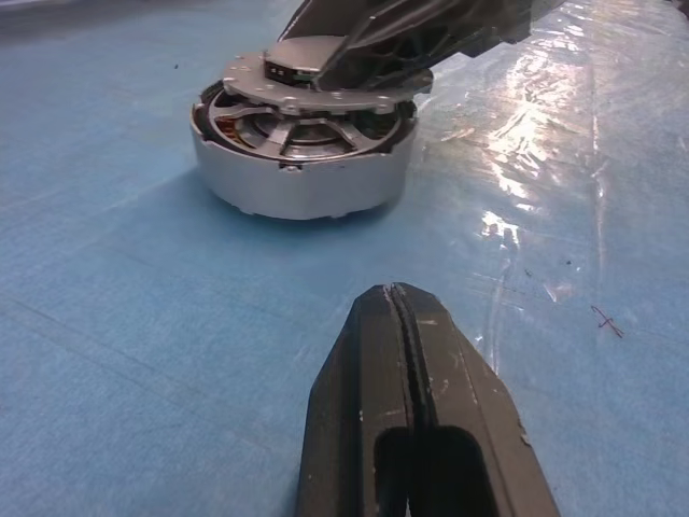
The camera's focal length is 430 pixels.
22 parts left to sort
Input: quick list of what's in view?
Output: A silver motor-like part, a dark gripper in front, another dark tool at the top, and a blue surface partly under shiny clear plastic.
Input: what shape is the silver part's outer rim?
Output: It's round, like a short wide cylinder.
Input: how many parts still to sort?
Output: 22 parts
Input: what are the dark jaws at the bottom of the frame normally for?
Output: gripping and holding parts
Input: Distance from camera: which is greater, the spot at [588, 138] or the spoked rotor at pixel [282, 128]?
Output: spot at [588, 138]
